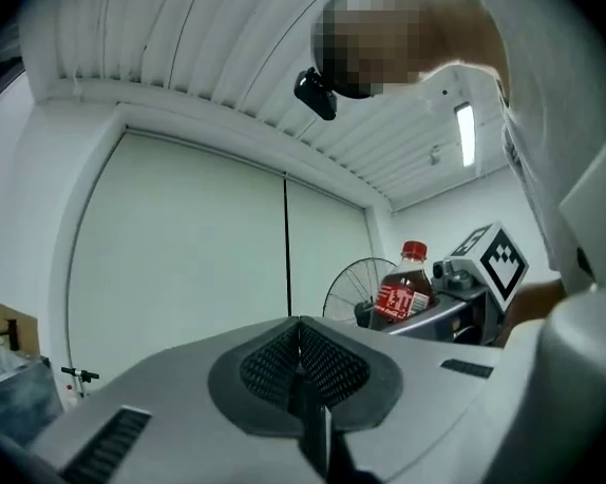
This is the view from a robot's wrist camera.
Is it the case that pixel (209, 122) lies farther from the camera than pixel (345, 245)? no
What's the spatial distance between pixel (330, 224) and pixel (359, 229)? Round it. 0.7 m
How far does the camera sit from pixel (309, 284)? Round it. 1.6 m
